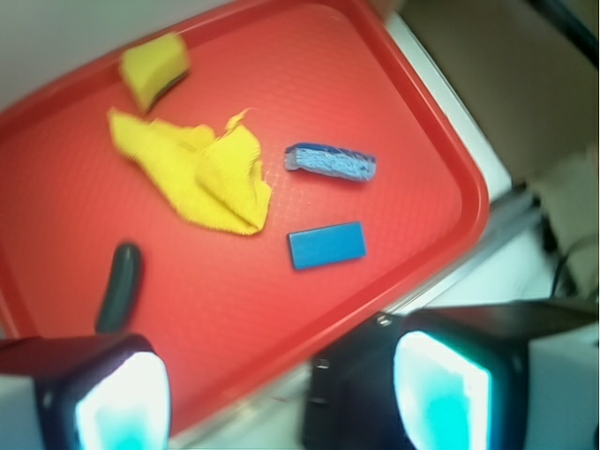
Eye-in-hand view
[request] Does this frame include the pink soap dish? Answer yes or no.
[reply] no
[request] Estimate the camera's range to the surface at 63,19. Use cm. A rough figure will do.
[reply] 22 centimeters from the camera.
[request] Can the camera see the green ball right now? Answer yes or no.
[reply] no
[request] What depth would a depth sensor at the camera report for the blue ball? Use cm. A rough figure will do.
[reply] There isn't a blue ball in this view.
